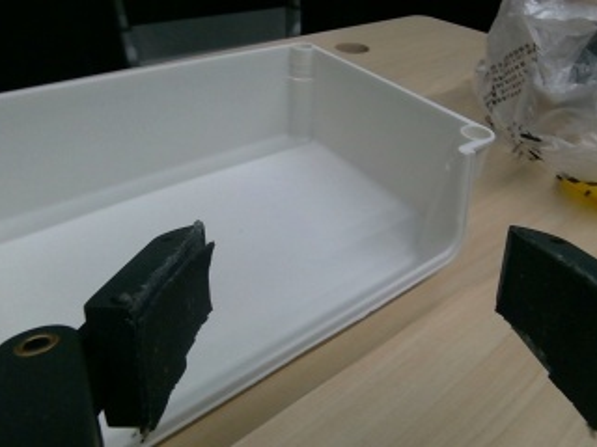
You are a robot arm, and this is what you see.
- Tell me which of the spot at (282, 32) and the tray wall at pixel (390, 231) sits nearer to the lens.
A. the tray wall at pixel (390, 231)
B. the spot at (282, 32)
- A
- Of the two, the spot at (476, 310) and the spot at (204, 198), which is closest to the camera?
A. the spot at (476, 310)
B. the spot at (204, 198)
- A
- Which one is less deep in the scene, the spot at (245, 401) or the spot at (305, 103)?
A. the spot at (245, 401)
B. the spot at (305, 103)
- A
